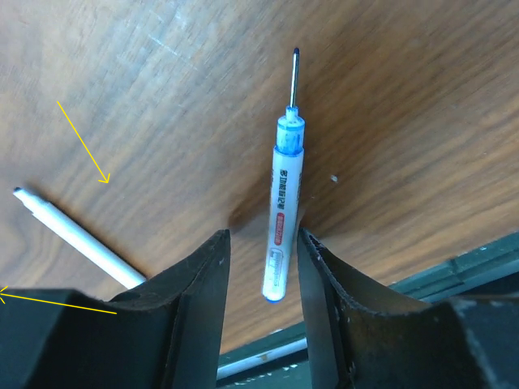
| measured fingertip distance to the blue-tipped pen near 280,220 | 0.7 in |
